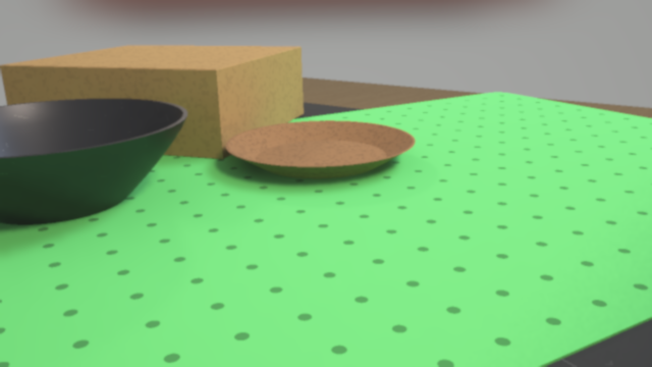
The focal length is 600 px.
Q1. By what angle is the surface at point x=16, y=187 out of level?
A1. 51°

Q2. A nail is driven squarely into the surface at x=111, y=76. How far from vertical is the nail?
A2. 90°

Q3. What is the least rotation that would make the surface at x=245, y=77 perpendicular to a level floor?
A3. 0°

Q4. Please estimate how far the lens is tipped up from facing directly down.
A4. 72°

